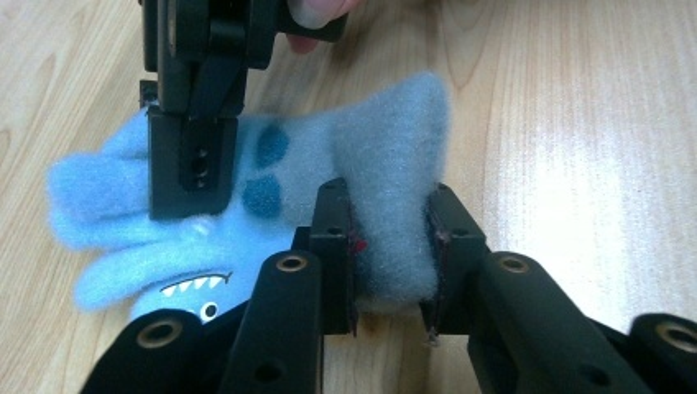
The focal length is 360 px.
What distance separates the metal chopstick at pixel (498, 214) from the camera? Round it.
This image doesn't seem to have a metal chopstick in it.
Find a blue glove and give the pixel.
(313, 173)
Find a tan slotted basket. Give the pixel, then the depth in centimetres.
I can't spot any tan slotted basket.
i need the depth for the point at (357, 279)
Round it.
Approximately 8 centimetres.
